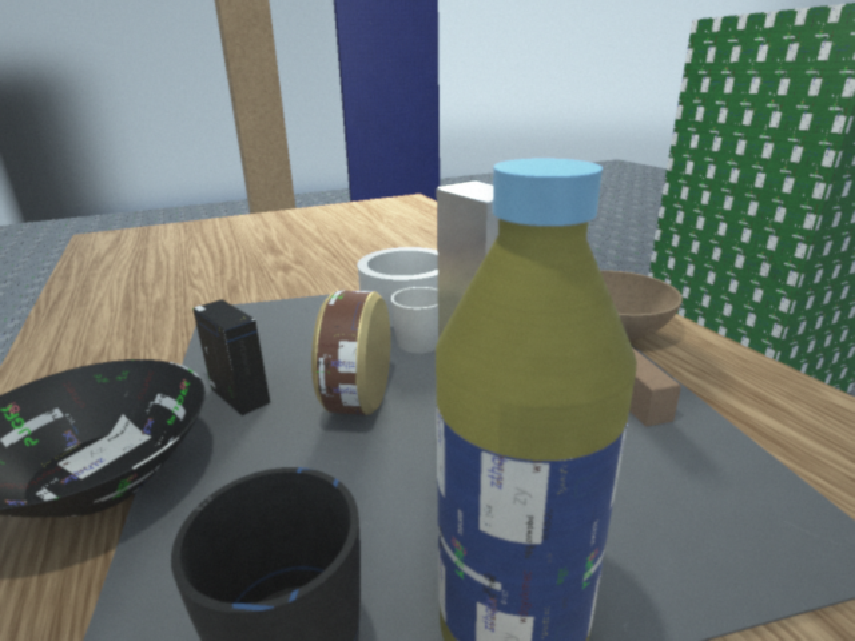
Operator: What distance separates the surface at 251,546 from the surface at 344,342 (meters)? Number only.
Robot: 0.13
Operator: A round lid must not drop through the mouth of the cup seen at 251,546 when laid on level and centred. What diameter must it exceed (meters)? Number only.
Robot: 0.06
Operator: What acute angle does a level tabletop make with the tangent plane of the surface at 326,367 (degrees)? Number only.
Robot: 75
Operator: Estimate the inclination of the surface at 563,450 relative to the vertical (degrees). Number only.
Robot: 0
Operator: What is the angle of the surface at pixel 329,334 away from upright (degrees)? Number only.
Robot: 44
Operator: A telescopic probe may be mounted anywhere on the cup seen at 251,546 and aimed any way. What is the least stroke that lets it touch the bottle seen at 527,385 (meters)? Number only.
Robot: 0.03
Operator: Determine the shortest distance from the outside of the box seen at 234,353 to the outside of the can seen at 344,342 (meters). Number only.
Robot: 0.05
